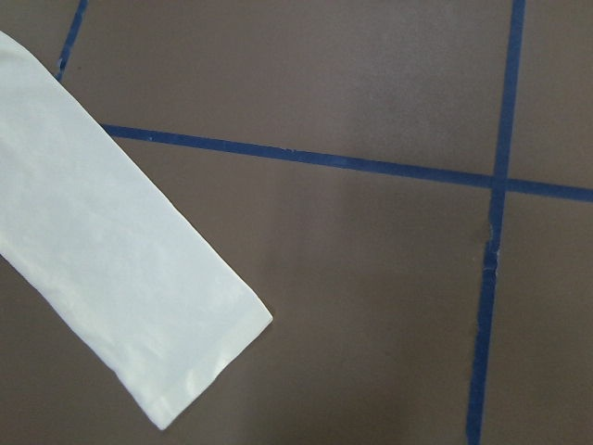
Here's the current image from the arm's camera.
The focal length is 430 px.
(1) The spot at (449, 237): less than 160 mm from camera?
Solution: No.
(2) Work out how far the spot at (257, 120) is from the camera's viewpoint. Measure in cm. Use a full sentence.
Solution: Measured from the camera, the spot at (257, 120) is 36.4 cm away.
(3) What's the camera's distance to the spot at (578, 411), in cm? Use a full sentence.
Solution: In this image, the depth of the spot at (578, 411) is roughly 28.1 cm.
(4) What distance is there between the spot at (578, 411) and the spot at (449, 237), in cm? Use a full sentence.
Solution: The direct distance between the spot at (578, 411) and the spot at (449, 237) works out to 13.9 cm.
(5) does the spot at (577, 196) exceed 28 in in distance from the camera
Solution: No.
